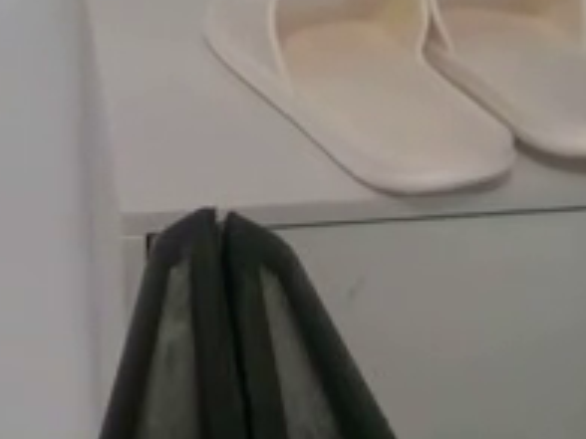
[request] Straight-line distance, the surface at <360, 1> to the surface at <423, 285>? Roughly is fine. Tell me briefly.
[reply] Around 5 inches, point to point.
[request] Let me know the depth of the surface at <321, 76>. Roughly is fine. Tell me briefly.
[reply] It's roughly 15 inches from the lens.
[request] Find the real distance, not the image one, between the surface at <521, 180> and the surface at <440, 303>. Roughly is fine. Tell me briefly.
[reply] Around 2 inches.
[request] How far is the surface at <333, 117> away from the surface at <533, 94>? Roughly is fine. Tell me briefly.
[reply] My estimate is 3 inches.
[request] Find the depth of the surface at <533, 94>. Roughly is fine. Tell me briefly.
[reply] The camera is 15 inches from the surface at <533, 94>.
